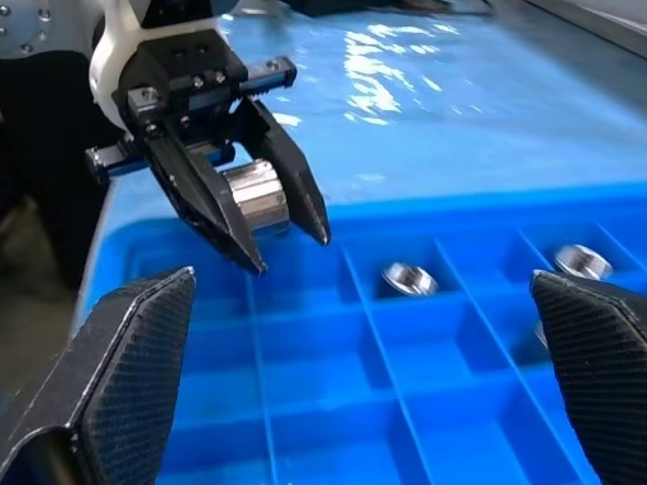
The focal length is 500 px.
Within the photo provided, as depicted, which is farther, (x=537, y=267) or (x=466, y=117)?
(x=466, y=117)

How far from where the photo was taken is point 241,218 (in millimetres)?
191

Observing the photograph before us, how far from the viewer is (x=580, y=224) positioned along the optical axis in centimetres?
28.6

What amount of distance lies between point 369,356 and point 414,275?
0.06m

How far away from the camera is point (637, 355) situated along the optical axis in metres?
0.07

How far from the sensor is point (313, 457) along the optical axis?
0.660ft

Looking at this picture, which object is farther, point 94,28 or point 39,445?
point 94,28

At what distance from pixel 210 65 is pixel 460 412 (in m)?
0.18

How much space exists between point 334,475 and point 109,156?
0.550ft

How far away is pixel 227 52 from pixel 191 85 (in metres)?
0.03

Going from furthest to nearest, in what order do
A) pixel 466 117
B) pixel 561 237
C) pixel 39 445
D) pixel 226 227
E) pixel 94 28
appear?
pixel 466 117 > pixel 561 237 > pixel 94 28 > pixel 226 227 > pixel 39 445

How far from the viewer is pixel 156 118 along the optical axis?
0.656 feet

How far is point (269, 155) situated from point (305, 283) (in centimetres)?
7.3

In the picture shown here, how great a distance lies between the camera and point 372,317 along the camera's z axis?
0.754ft

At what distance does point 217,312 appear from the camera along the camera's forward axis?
0.25 meters

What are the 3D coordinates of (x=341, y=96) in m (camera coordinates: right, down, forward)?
(0.018, -0.150, 0.515)

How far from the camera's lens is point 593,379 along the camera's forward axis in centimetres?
8.4

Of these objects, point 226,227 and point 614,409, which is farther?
point 226,227

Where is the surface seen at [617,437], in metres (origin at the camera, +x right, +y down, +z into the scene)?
(0.045, 0.030, 0.078)

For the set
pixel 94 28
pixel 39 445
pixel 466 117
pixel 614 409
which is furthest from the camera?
pixel 466 117

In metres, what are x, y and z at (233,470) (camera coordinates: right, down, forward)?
(-0.036, 0.090, 0.195)

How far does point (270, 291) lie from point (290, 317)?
38 mm

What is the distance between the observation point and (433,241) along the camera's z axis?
0.27m
